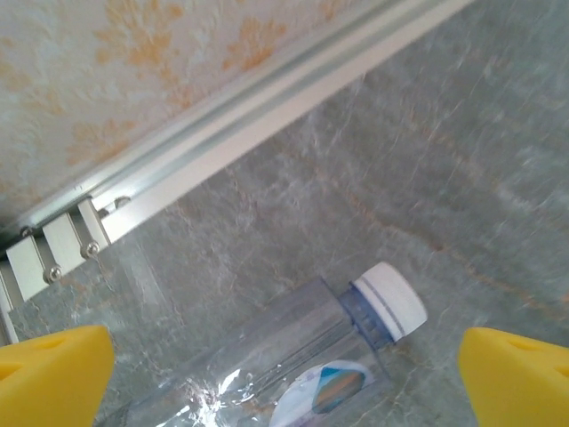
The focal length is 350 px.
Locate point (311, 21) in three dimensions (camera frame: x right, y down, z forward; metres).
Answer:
(0.025, -0.151, 0.273)

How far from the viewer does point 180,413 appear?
0.571 feet

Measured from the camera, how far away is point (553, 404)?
0.064 meters

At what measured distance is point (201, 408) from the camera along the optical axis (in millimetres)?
172

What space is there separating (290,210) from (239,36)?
13.7 centimetres

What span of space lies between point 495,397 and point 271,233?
138mm

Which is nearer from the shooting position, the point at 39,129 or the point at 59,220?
the point at 39,129

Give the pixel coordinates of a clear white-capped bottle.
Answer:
[268, 374]

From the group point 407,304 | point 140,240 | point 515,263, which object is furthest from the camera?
point 140,240

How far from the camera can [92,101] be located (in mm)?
226

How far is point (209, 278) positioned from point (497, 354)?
0.152 meters

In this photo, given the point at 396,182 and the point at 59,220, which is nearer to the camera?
the point at 396,182

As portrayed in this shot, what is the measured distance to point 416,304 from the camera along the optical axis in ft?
0.502

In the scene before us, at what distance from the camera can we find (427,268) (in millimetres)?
186

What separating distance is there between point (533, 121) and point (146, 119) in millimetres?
256

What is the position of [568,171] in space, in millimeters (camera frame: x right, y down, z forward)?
(157, -23, 188)

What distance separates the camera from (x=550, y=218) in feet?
0.603

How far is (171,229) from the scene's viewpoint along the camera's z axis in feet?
0.696
